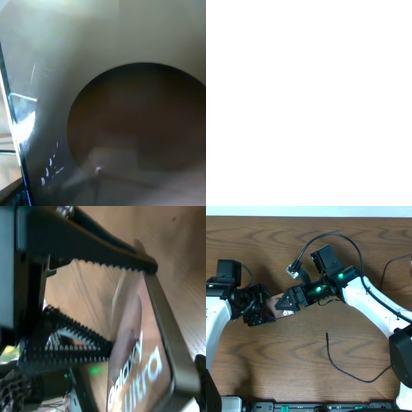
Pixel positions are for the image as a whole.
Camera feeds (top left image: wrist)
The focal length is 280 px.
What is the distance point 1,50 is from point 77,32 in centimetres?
2.1

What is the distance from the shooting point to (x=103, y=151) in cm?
8.4

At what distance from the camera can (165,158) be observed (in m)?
0.082

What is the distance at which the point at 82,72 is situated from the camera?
0.250 ft

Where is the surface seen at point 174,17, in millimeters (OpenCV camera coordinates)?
(18, -21, 66)

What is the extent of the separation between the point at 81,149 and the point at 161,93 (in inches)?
1.15

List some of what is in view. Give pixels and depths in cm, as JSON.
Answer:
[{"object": "phone", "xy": [152, 104], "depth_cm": 7.6}]

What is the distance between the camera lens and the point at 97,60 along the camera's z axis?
7.4 cm

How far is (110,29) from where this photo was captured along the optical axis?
7.0cm

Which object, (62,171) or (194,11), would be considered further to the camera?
(62,171)

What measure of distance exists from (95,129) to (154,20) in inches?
1.37

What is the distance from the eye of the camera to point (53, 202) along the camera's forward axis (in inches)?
3.67

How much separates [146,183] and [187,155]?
1.6 cm

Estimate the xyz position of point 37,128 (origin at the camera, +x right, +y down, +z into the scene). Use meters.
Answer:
(-0.018, 0.007, 0.084)

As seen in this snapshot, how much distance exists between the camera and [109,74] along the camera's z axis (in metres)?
0.075

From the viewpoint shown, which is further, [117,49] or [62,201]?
[62,201]

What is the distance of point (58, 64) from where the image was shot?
3.01 inches
